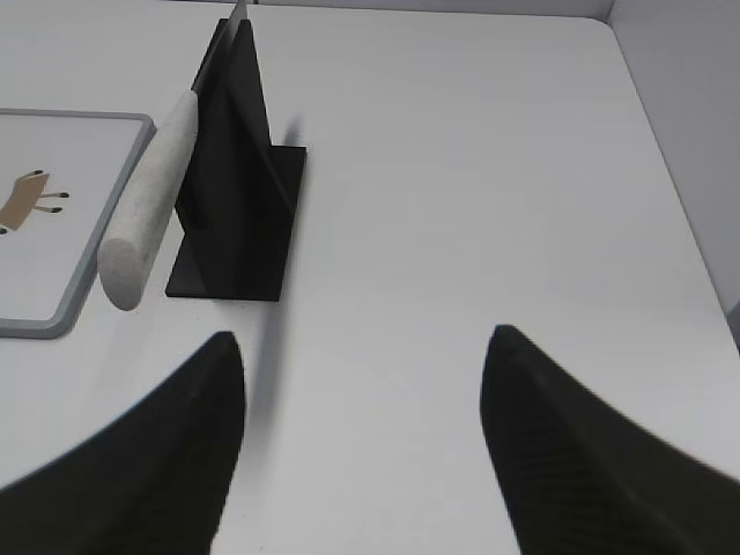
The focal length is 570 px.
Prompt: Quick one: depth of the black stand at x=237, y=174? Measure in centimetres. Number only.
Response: 36.5

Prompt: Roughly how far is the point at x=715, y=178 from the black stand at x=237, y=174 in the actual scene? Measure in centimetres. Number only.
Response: 33.6

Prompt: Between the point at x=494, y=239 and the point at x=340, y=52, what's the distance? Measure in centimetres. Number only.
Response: 26.7

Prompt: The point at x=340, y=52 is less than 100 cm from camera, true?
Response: Yep

